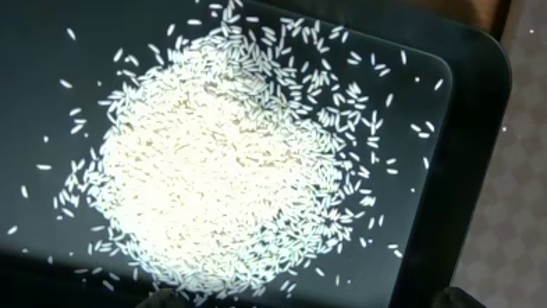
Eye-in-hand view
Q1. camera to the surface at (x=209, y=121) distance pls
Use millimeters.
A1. 236mm

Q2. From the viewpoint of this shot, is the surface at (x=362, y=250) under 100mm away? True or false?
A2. false

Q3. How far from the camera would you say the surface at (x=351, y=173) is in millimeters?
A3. 245mm

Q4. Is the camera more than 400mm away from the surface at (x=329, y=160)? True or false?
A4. false

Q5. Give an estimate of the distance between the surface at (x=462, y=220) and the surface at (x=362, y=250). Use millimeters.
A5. 58mm

